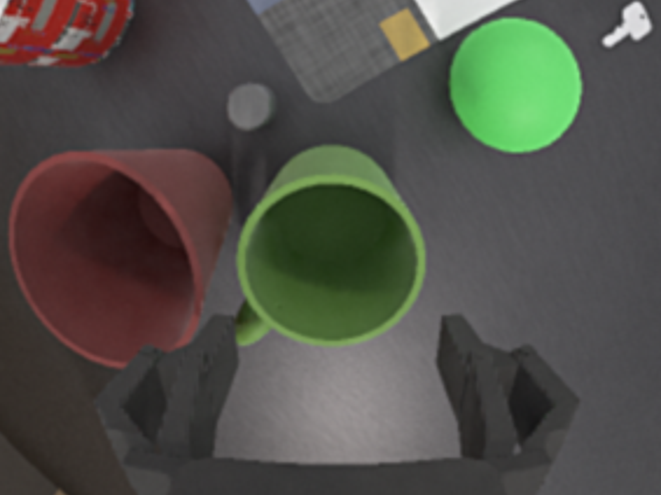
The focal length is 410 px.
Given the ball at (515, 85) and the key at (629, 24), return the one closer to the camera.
The ball

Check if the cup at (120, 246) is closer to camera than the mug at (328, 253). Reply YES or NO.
YES

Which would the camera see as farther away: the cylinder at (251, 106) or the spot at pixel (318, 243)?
The spot at pixel (318, 243)

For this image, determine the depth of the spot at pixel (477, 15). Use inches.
Approximately 8 inches

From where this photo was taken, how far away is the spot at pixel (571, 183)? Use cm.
Approximately 23 centimetres

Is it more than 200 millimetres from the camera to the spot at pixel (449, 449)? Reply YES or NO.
YES

